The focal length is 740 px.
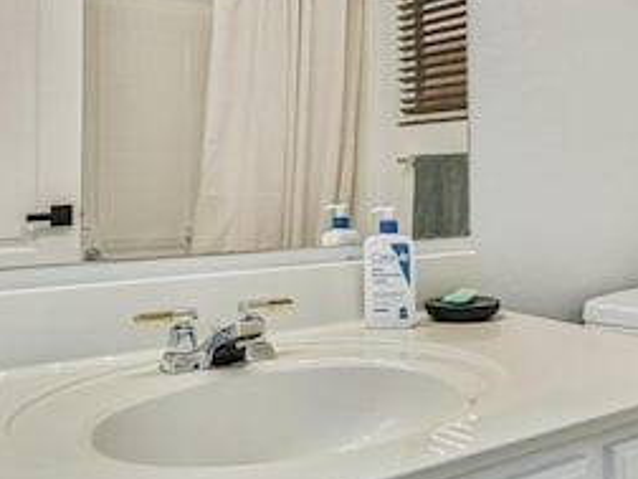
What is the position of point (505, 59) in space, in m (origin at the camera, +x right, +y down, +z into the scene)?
(0.35, -0.34, 1.34)

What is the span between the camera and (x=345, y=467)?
1.98ft

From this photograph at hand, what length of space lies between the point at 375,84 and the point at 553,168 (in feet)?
1.44

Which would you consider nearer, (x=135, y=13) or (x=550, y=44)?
(x=135, y=13)

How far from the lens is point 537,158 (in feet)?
4.60

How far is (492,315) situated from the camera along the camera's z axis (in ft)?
3.87

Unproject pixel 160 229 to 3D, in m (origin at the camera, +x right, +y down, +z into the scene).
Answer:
(-0.21, -0.02, 1.02)

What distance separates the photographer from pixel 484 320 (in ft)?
3.84

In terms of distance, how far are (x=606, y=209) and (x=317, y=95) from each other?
725 millimetres

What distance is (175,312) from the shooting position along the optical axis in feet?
3.24

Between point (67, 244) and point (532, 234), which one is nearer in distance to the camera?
point (67, 244)

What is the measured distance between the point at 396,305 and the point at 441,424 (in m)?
0.43

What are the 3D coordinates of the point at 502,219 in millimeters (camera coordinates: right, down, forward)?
(341, -42, 1362)

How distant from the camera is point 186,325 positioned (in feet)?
3.03

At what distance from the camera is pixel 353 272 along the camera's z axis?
1153 millimetres

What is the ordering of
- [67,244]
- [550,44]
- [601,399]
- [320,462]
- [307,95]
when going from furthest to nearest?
[550,44] → [307,95] → [67,244] → [601,399] → [320,462]

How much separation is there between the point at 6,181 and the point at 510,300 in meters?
0.89

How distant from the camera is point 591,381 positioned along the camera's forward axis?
32.7 inches

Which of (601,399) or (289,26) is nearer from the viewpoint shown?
(601,399)

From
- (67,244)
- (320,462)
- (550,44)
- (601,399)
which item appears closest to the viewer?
(320,462)

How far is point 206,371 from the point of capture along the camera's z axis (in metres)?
0.91

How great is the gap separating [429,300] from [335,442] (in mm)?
355

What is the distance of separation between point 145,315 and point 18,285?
0.51 ft
